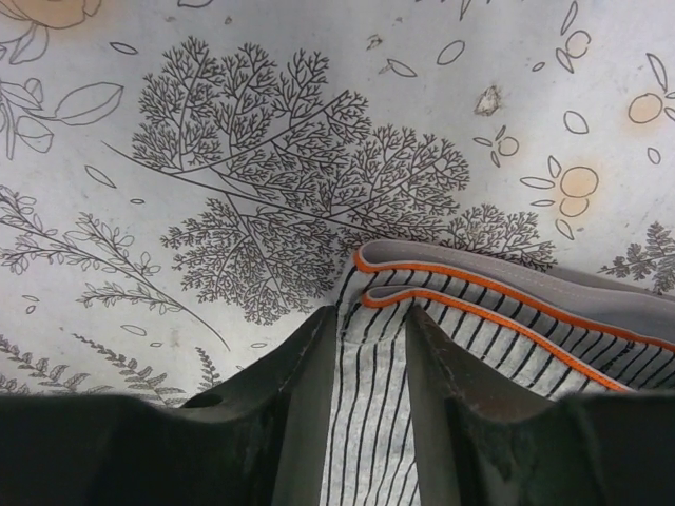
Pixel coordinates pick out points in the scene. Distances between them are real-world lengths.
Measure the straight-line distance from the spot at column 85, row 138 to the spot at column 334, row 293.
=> It comes to 8.3 centimeters.
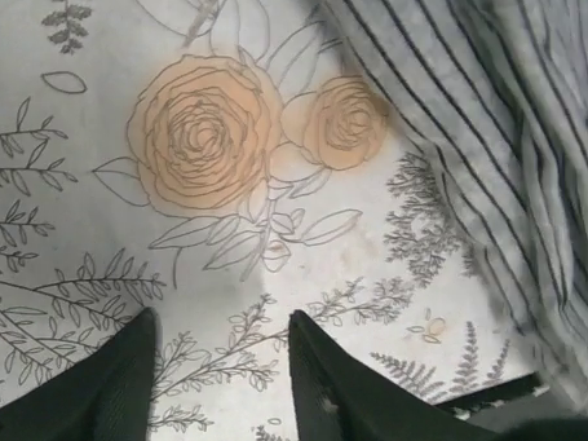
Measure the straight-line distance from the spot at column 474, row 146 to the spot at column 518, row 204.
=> It comes to 3.0 centimeters.
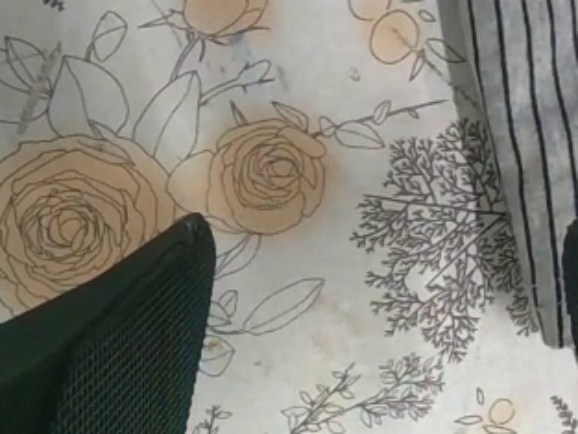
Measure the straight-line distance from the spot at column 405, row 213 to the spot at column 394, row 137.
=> It comes to 1.9 centimeters.
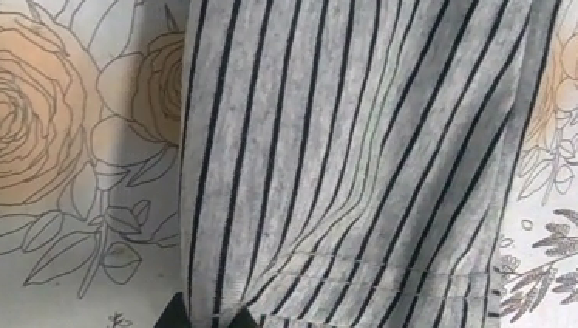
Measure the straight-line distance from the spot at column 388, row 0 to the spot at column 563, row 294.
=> It comes to 13.4 centimeters.
